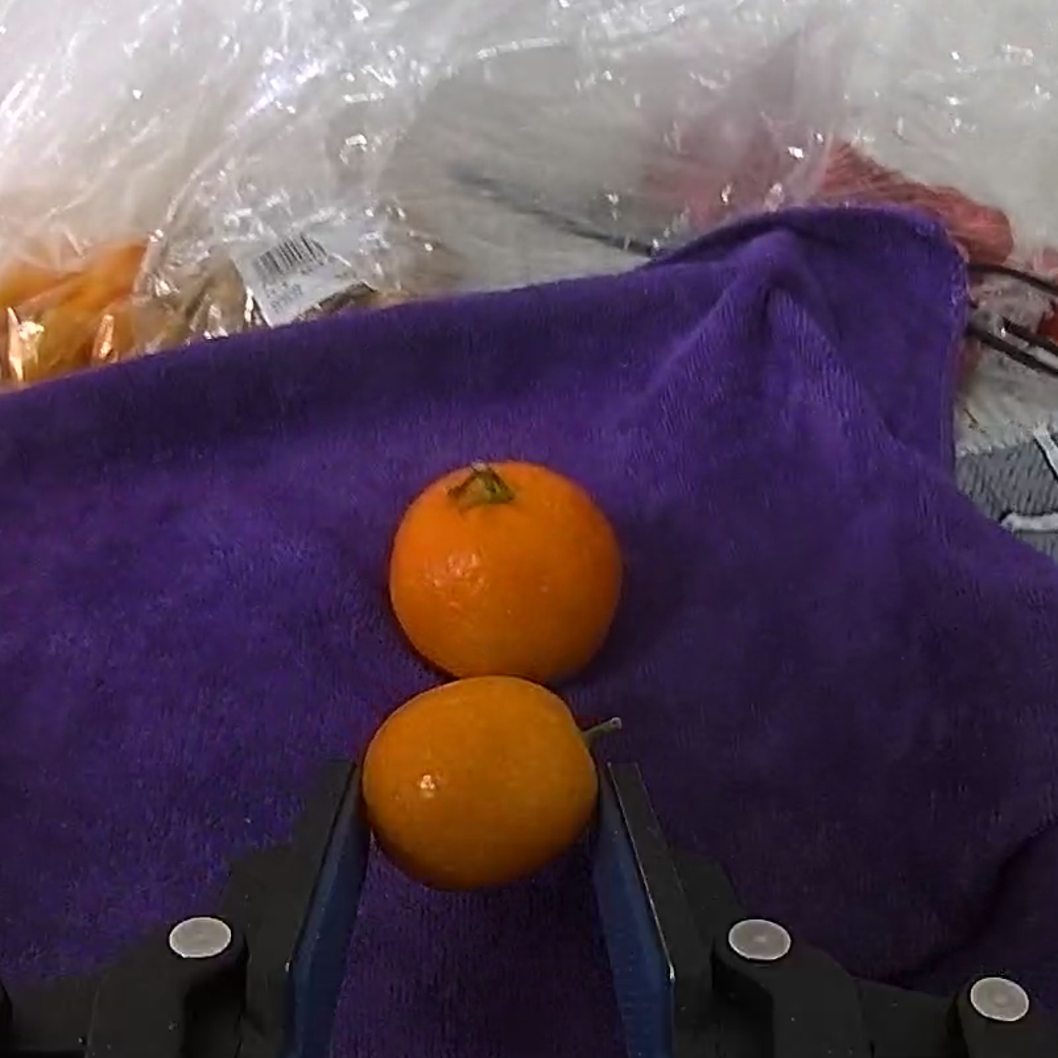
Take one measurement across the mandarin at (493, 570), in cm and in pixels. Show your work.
Physical size ≈ 4.4 cm
Edge pixels: (388, 563), (623, 579)
Apparent size = √((623 − 388)² + (579 − 563)²) = 236 px
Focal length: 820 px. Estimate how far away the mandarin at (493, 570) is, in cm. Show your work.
Distance = focal length × physical size ÷ apparent size = 820 × 4.4 ÷ 236 = 15.3 cm
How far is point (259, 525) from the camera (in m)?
0.199
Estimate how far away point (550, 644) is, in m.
0.143
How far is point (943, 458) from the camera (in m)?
0.177
